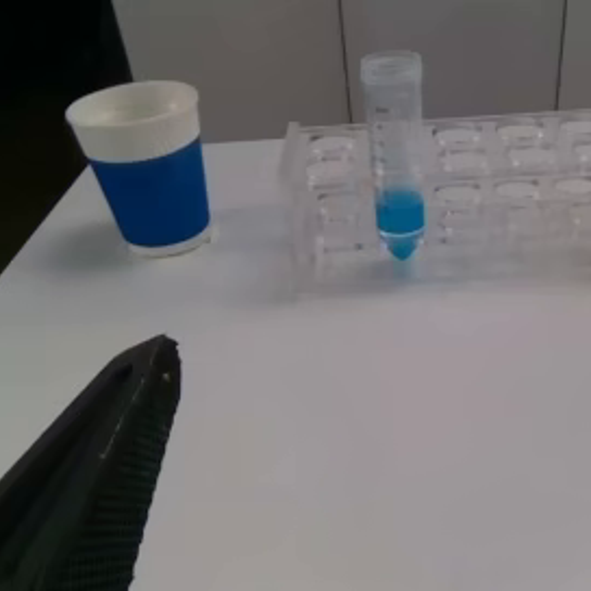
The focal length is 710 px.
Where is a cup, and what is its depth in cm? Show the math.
Location: (144, 185)
Edge pixels: (129, 83), (147, 254)
Size in the image = sqrt((147 - 129)^2 + (254 - 83)^2) = 172 px
True size: about 10.8 cm
Depth = focal length * true size / size in the image = 710 * 10.8 / 172 = 44.6 cm
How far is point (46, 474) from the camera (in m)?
0.087
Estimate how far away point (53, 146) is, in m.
2.703
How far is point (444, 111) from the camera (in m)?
1.372
